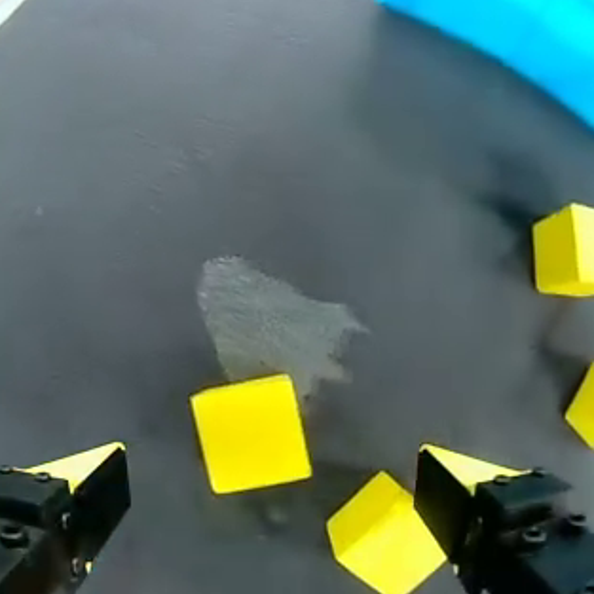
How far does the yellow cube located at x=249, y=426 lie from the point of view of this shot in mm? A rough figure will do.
about 113 millimetres

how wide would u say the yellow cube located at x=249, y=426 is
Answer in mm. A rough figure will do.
about 30 millimetres

